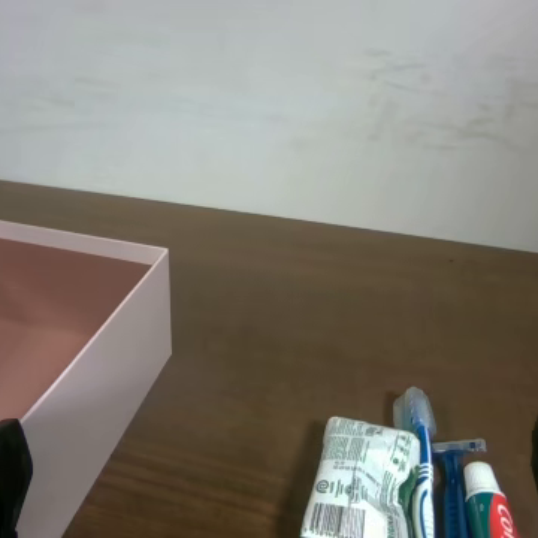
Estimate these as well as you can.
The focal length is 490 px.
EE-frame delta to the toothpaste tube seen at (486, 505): Right by 12 centimeters, down by 15 centimeters, forward by 11 centimeters.
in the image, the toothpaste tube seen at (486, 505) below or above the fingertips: Below.
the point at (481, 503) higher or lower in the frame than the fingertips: Lower.
